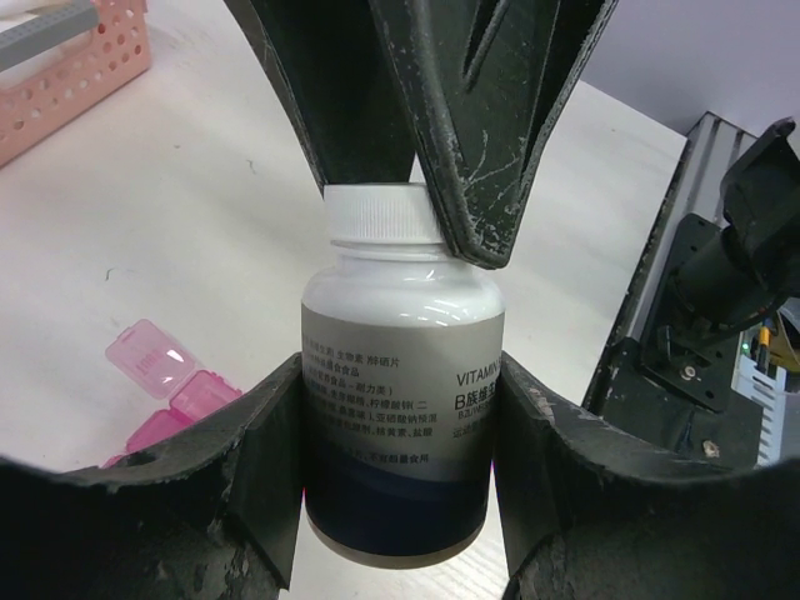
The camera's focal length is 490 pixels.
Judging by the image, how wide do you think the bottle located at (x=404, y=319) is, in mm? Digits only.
45

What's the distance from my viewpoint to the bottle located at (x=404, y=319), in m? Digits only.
0.100

